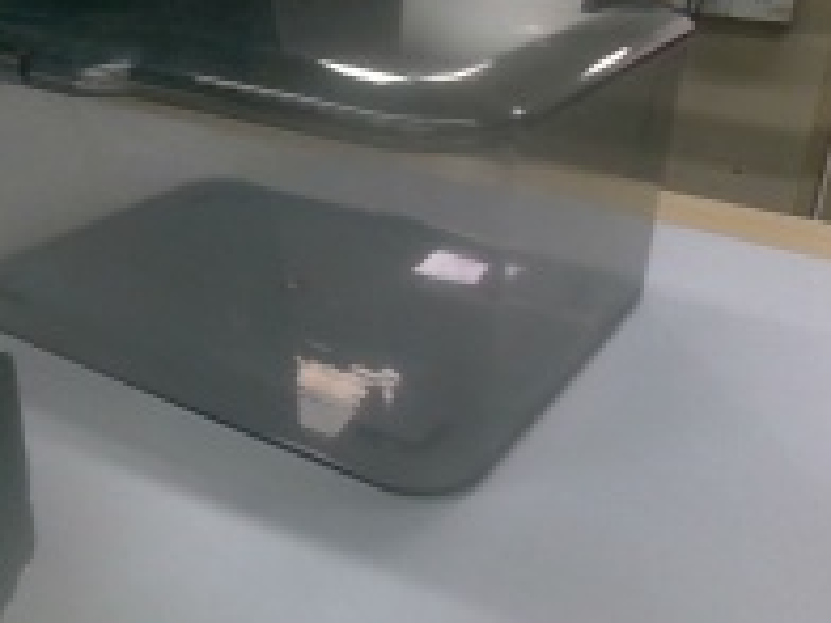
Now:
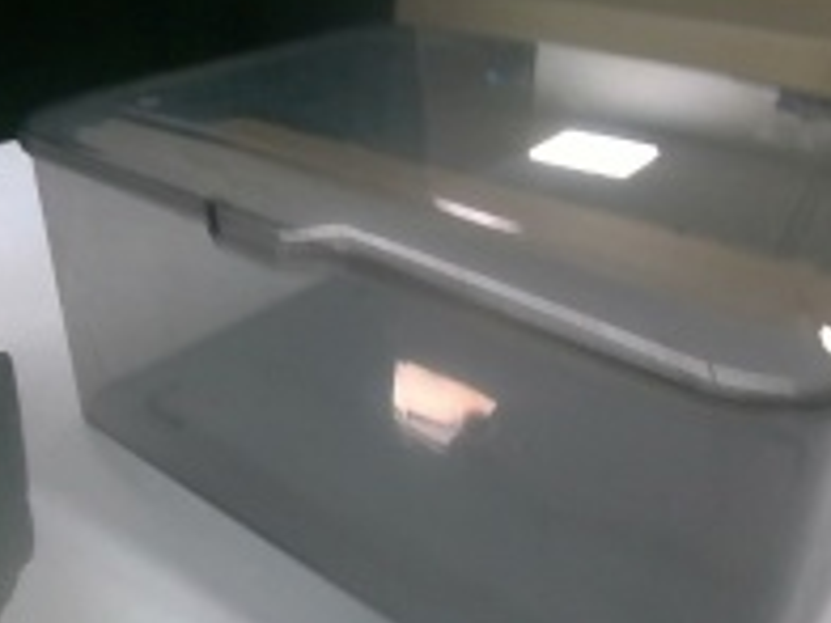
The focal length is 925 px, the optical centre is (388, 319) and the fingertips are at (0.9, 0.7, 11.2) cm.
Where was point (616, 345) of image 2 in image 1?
[338, 112]
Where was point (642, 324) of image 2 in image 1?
[365, 99]
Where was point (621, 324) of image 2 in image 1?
[349, 102]
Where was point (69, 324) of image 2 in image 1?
out of view
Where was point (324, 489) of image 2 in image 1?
[149, 320]
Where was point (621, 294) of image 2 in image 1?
[356, 84]
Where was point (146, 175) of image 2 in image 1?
out of view
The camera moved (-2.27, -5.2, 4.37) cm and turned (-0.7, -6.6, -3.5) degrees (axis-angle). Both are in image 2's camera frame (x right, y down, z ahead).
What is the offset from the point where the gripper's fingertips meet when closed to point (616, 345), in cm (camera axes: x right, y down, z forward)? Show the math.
In image 1: (338, 112)
Lens distortion: small
Corrected for the turn = (338, 112) rotated by (0.7, 6.6, 3.5) degrees = (458, 100)
Shift in y = 100 − 345 = -245 px
Pixels from centre = 100 − 319 = -219 px
Depth = (focal length × move down − pixels from centre × move ahead) / shift = (925 × (-5.2) − (-219) × 4.37) / (-245) = (-4810 − (-957.03)) / (-245) = -3852.97 / (-245) = 15.7 cm
Right of the camera = (x − centre x) × depth / focal length = (616 − 388) × 15.7 / 925 = 3.9 cm
Down from the camera = (y − centre y) × depth / focal length = (345 − 319) × 15.7 / 925 = 0.4 cm
From the fingertips = (right, down, depth) − fingertips = (3.9, 0.4, 15.7) − (0.9, 0.7, 11.2) = (3.0, -0.3, 4.5) cm
Is that point where the fingertips would close? no
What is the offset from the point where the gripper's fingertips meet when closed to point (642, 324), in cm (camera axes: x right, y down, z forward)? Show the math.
In image 1: (365, 99)
Lens distortion: small
Corrected for the turn = (365, 99) rotated by (0.7, 6.6, 3.5) degrees = (486, 88)
Shift in y = 88 − 324 = -236 px
Pixels from centre = 88 − 319 = -231 px
Depth = (focal length × move down − pixels from centre × move ahead) / shift = (925 × (-5.2) − (-231) × 4.37) / (-236) = (-4810 − (-1009.47)) / (-236) = -3800.53 / (-236) = 16.1 cm
Right of the camera = (x − centre x) × depth / focal length = (642 − 388) × 16.1 / 925 = 4.4 cm
Down from the camera = (y − centre y) × depth / focal length = (324 − 319) × 16.1 / 925 = 0.1 cm
From the fingertips = (right, down, depth) − fingertips = (4.4, 0.1, 16.1) − (0.9, 0.7, 11.2) = (3.5, -0.6, 4.9) cm
Is that point where the fingertips would close? no
